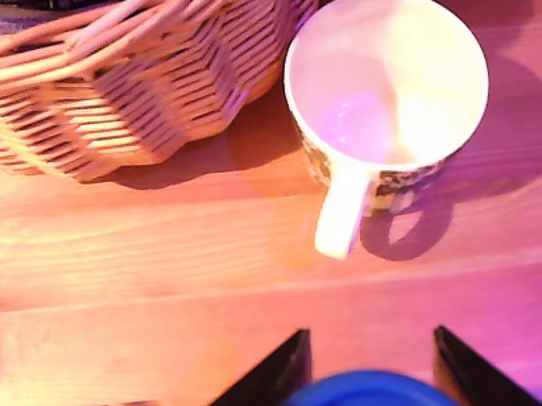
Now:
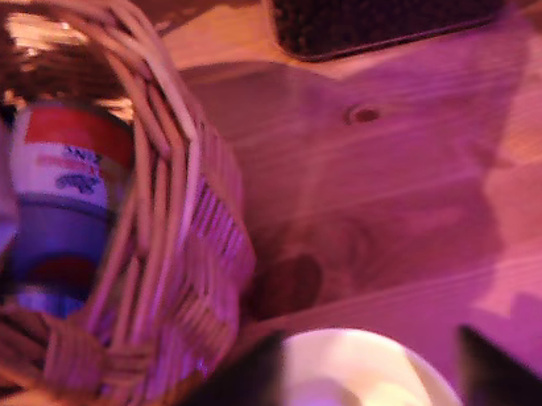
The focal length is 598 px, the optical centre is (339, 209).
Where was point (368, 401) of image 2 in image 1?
[403, 97]
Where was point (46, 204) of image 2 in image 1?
out of view
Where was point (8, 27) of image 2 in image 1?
out of view
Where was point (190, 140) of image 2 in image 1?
out of view
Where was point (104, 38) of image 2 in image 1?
out of view
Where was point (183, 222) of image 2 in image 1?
out of view
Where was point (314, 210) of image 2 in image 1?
out of view
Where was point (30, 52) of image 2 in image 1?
out of view
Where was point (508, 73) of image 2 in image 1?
out of view
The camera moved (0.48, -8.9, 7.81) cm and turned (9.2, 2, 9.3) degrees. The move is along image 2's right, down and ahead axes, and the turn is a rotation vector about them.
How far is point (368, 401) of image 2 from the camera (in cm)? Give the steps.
In image 1: (403, 97)
Lens distortion: small
Corrected for the turn = (403, 97) rotated by (-9.2, -2, -9.3) degrees = (370, 187)
Parallax in y = 187 - 401 = -214 px
Pixels from centre = 187 - 209 = -22 px
Depth = (focal length · move down - pixels from centre · move ahead) / parallax = (598 · (-8.9) - (-22) · 7.81) / (-214) = (-5322.2 - (-171.82)) / (-214) = -5150.38 / (-214) = 24.1 cm
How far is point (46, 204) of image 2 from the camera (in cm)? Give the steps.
In image 1: out of view, so can't triangulate
Estimated depth ≈ 21.6 cm
